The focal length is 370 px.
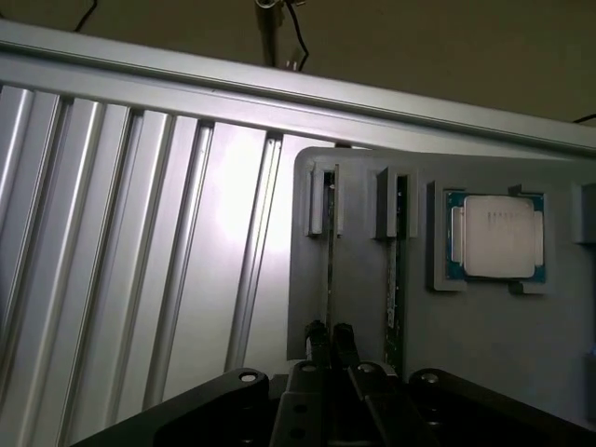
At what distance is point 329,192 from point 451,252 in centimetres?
7.3

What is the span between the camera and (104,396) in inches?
7.74

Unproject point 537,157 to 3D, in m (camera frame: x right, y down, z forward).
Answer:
(0.149, -0.043, 0.225)

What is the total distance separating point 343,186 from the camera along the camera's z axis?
20.2 centimetres

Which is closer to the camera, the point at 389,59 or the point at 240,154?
the point at 240,154

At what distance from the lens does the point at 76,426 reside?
0.641ft

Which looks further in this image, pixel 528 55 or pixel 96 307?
pixel 528 55

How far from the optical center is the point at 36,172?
206 mm

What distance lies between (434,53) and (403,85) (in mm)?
149

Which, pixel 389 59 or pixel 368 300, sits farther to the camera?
pixel 389 59

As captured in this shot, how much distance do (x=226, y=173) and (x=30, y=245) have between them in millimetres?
117

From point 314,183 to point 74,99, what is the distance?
15.0 centimetres

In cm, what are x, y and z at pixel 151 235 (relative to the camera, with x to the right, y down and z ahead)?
(-8.3, 0.4, 20.7)

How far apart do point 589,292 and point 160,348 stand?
0.802ft

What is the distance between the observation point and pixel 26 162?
20.6cm

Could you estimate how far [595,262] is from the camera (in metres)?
0.209

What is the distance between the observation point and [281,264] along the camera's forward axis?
0.684 ft

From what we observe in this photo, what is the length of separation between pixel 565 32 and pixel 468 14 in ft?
1.059

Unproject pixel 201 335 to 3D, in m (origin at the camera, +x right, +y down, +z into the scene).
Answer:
(-0.053, 0.060, 0.202)

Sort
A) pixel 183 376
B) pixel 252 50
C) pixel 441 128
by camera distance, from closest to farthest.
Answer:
1. pixel 183 376
2. pixel 441 128
3. pixel 252 50

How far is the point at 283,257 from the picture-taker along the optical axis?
209 mm

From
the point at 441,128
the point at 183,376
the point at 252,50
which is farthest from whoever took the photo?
the point at 252,50

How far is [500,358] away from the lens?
0.202 metres
